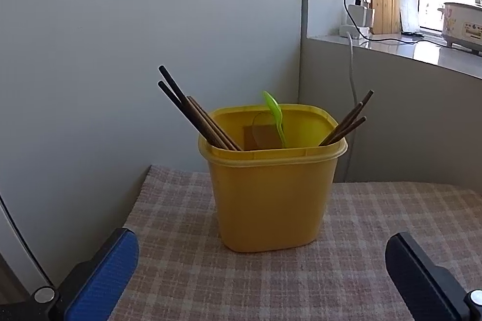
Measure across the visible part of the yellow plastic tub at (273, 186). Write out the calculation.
True size: about 12.2 cm
Edges: (211, 183), (335, 169)
Size in pixels = sqrt((335 - 211)^2 + (183 - 169)^2) = 125 px
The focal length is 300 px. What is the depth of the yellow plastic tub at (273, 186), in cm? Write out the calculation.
Distance = focal length * true size / size in pixels = 300 * 12.2 / 125 = 29.3 cm
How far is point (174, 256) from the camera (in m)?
0.322
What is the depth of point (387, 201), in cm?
41.6
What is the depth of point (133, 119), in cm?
40.5
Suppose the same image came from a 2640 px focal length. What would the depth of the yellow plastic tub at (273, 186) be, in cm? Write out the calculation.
Distance = focal length * true size / size in pixels = 2640 * 12.2 / 125 = 257.7 cm
